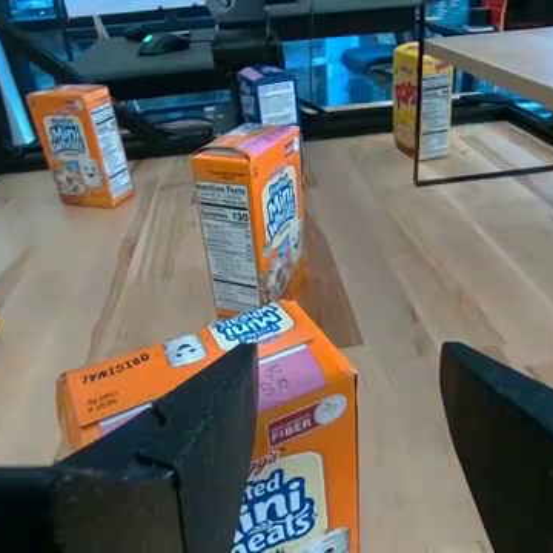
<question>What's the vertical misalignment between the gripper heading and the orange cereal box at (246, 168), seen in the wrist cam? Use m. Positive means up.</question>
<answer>0.014</answer>
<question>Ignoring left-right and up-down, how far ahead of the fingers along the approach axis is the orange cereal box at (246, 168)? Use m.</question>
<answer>0.196</answer>
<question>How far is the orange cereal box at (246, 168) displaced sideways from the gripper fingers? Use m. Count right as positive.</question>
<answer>-0.048</answer>
